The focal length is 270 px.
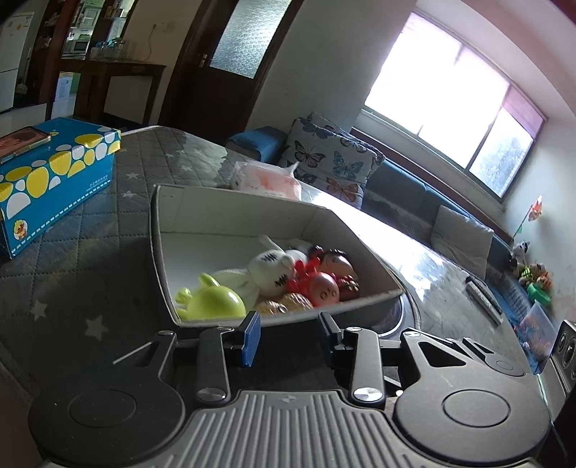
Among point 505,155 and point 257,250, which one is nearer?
point 257,250

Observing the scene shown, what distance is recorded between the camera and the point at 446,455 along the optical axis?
35 millimetres

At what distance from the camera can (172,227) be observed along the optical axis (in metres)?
0.310

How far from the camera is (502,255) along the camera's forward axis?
1.884 metres

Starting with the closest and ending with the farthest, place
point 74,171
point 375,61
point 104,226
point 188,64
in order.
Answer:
point 74,171 → point 104,226 → point 375,61 → point 188,64

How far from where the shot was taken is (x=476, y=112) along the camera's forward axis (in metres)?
2.074

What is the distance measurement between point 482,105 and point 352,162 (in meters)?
2.000

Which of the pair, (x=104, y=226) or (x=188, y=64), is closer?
(x=104, y=226)

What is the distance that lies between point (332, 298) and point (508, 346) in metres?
0.582

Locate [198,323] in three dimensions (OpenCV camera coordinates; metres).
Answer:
(-0.059, 0.047, 0.162)

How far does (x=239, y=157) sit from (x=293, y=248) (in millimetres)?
380

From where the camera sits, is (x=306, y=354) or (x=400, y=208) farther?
(x=400, y=208)

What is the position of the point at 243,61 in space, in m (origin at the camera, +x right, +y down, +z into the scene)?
(-0.432, -1.757, 1.993)

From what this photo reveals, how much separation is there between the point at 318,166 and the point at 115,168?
1413 millimetres

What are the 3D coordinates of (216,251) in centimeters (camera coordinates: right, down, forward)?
(-9.4, 0.0, 33.0)

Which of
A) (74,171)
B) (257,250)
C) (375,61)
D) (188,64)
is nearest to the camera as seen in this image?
(74,171)

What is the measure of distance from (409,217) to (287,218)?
5.879 ft

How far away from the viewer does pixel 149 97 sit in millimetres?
1941

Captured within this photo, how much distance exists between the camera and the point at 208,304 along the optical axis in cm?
19.3

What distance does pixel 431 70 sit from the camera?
1.974 m

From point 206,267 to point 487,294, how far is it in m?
0.775

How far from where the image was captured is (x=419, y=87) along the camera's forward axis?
2117 millimetres

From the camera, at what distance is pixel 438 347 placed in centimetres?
7.9
